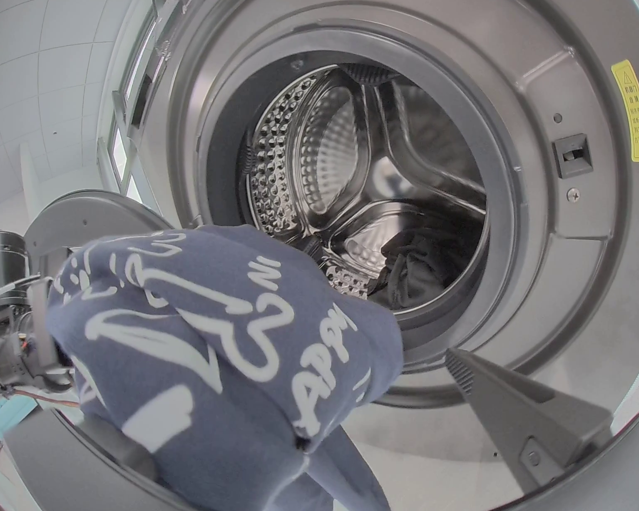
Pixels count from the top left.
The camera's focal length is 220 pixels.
Question: the camera and point (446, 220) less than 10in apart?
Answer: No

Question: How do point (362, 129) and the steel drum seen at (333, 162) compare, which is closer to the camera?
Answer: Point (362, 129)

Question: Does the camera see point (318, 87) at a greater distance than point (411, 316)?
Answer: Yes

Question: Which is further off, point (273, 75) or point (445, 219)?
Answer: Point (445, 219)

Question: Depth estimate for point (236, 195), please.
Answer: 11.0in

Question: Any idea how far point (236, 195) is from point (445, 219)?
Answer: 14.4in

Question: Determine the distance from point (318, 87) to the steel drum seen at (333, 162).
Answer: 6.5in

